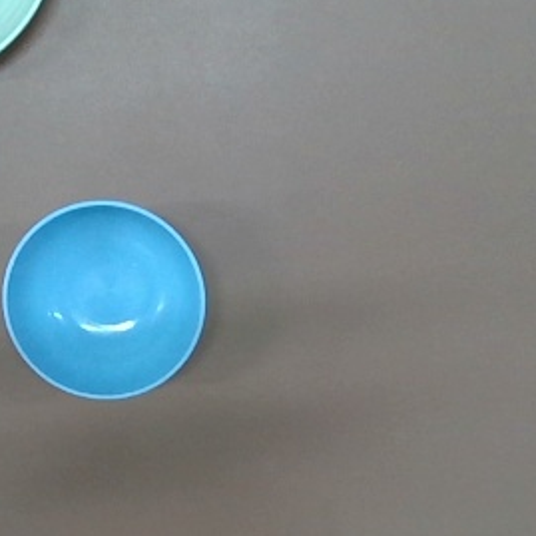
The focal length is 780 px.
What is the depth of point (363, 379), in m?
0.58
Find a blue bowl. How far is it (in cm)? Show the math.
Location: (104, 285)
Edge pixels: (2, 299), (206, 299)
Size in the image = 206 - 2 = 204 px
Real size ≈ 13.5 cm
Distance from the camera = focal length * real size / size in the image = 780 * 13.5 / 204 = 51.6 cm
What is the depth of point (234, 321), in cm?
56.9
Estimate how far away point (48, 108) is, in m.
0.53
